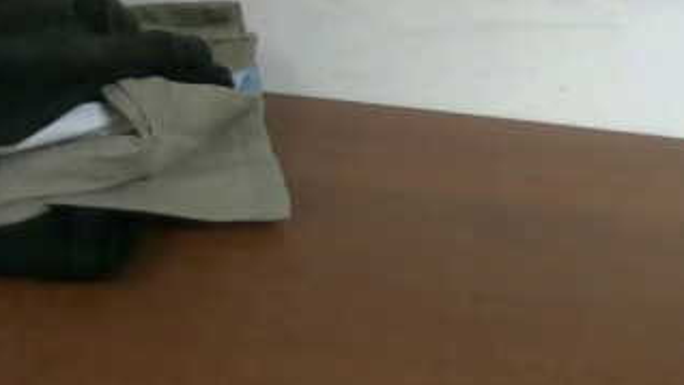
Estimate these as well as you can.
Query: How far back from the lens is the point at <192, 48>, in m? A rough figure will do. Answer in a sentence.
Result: The camera is separated from the point at <192, 48> by 0.44 meters.
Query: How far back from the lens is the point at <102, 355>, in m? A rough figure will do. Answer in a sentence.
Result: The camera is separated from the point at <102, 355> by 0.34 meters.
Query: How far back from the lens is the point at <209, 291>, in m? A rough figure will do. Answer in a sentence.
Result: The camera is separated from the point at <209, 291> by 0.39 meters.
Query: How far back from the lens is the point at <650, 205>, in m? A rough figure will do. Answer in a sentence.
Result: The camera is separated from the point at <650, 205> by 0.50 meters.
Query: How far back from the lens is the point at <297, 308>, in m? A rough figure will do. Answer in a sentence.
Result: The camera is separated from the point at <297, 308> by 0.38 meters.
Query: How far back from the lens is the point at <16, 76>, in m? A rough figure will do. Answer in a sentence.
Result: The camera is separated from the point at <16, 76> by 0.38 meters.
